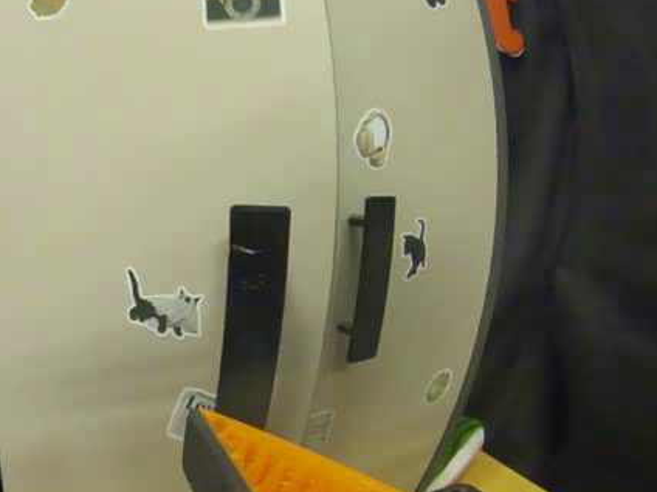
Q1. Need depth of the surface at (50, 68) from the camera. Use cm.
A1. 27.4 centimeters.

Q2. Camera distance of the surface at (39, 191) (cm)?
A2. 28.9 centimeters.

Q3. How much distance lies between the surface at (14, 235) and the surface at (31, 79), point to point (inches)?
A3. 5.1 inches.

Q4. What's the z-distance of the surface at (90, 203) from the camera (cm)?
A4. 29.2 centimeters.

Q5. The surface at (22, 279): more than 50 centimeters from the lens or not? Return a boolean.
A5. False

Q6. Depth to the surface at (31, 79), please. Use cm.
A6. 27.4 centimeters.

